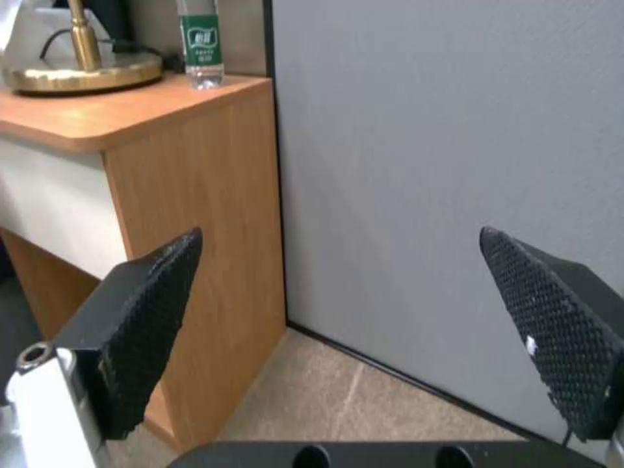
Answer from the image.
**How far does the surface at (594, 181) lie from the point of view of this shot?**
about 39.2 cm

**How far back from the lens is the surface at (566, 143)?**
about 39.2 cm

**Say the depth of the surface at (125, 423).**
about 7.7 cm

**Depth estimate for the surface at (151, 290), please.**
about 8.5 cm

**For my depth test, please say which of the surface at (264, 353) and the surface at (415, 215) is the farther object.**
the surface at (264, 353)

